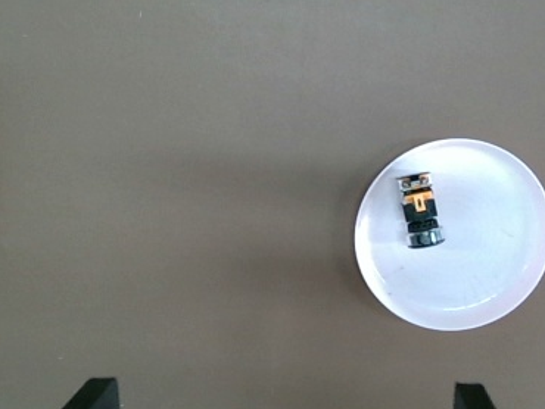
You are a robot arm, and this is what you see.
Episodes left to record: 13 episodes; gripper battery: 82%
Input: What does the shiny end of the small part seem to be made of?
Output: It seems to be made of metal.
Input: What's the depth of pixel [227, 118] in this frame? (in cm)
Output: Close to 53.5 cm.
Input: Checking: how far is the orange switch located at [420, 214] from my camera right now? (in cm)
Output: It's about 49.5 cm away.
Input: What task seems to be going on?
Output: Picking or placing a small part
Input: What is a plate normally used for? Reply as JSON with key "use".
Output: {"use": "holding or serving food"}
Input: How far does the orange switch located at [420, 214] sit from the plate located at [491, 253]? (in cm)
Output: Just about 9.5 cm.
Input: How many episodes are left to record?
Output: There are 13 episodes left to record.
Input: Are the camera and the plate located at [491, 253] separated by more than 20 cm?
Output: yes
